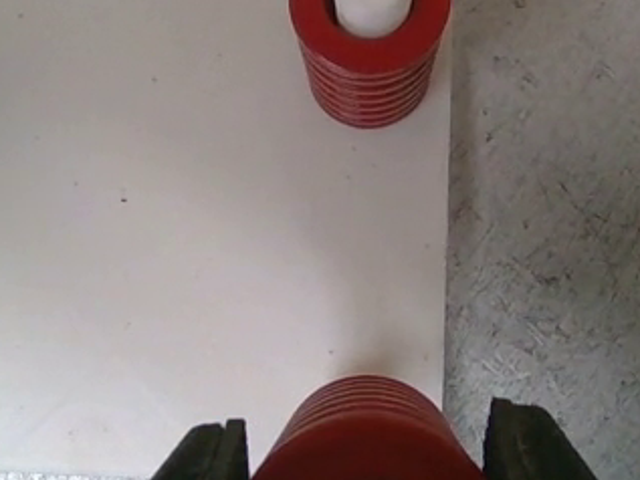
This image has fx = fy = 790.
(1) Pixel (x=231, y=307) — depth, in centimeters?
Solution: ~18.8 centimeters
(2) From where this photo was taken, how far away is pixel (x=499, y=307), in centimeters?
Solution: ~19.9 centimeters
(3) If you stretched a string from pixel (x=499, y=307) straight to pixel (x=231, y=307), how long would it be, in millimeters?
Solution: ~67 millimeters
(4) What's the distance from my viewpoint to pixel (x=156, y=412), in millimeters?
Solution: ~187 millimeters
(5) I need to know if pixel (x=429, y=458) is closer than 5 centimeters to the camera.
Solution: nope
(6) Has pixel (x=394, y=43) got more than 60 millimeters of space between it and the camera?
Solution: yep
